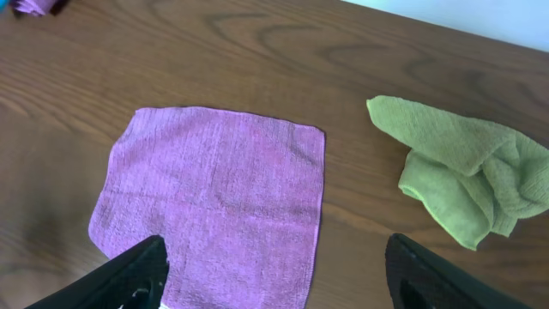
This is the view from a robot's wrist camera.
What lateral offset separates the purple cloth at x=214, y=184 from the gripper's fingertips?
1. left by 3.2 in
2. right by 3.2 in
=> 1.
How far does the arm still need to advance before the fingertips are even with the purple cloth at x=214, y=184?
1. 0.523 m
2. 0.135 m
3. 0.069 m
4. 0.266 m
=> 4.
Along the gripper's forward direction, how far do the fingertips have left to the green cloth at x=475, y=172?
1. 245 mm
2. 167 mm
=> 1.
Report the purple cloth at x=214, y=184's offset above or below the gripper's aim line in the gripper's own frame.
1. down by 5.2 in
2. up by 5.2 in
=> 1.
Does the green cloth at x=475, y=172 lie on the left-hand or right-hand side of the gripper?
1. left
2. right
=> 2.
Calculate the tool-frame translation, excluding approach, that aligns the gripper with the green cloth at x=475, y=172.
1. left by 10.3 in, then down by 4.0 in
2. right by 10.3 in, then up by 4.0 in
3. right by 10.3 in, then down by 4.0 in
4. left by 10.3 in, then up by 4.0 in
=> 3.
